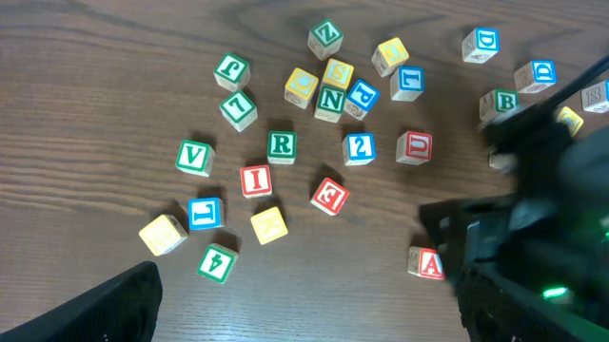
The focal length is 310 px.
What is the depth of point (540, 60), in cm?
41.9
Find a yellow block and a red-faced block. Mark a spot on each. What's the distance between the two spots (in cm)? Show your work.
Yellow block: pixel (267, 221), depth: about 31.7 cm
Red-faced block: pixel (330, 195), depth: about 32.8 cm
Gap across the image: about 7.0 cm
Depth gap = 32.8 - 31.7 = 1.1 cm
Distance = sqrt(gap across the image^2 + depth gap^2) = sqrt(7.0^2 + 1.1^2) = 7.1 cm
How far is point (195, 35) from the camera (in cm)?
37.7
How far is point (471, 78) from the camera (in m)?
0.404
